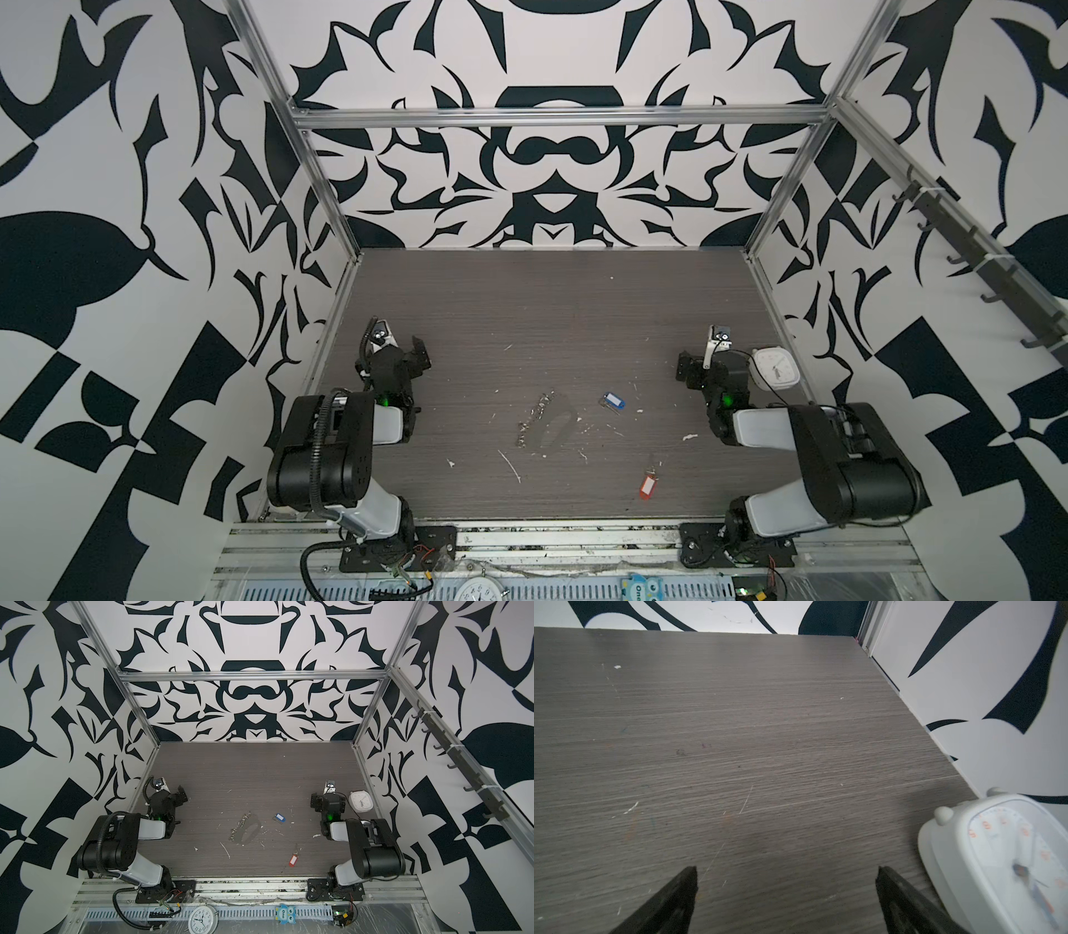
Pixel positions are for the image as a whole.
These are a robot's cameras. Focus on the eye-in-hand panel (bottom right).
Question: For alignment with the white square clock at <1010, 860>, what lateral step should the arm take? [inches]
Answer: 5.7 inches right or so.

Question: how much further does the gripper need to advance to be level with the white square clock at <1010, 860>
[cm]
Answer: Estimated 2.0 centimeters.

